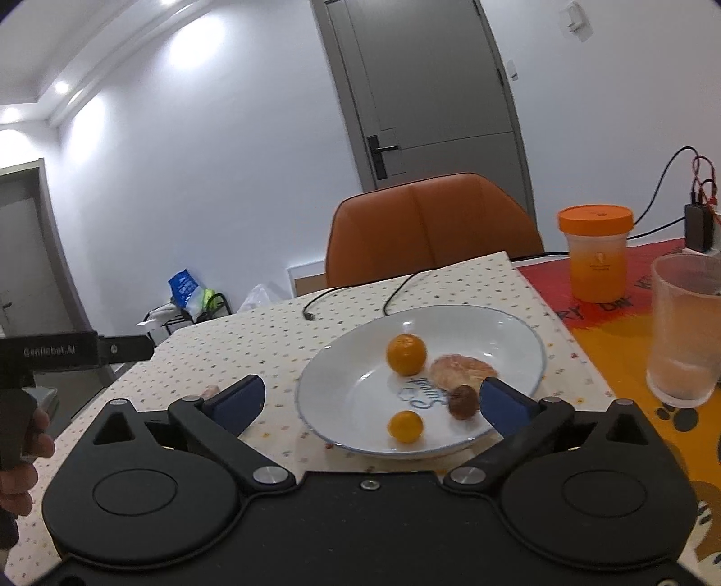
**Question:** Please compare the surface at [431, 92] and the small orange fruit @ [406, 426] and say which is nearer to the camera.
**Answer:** The small orange fruit @ [406, 426]

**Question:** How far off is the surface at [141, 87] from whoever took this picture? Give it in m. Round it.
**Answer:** 1.5 m

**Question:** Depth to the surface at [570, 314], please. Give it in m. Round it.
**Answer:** 0.3 m

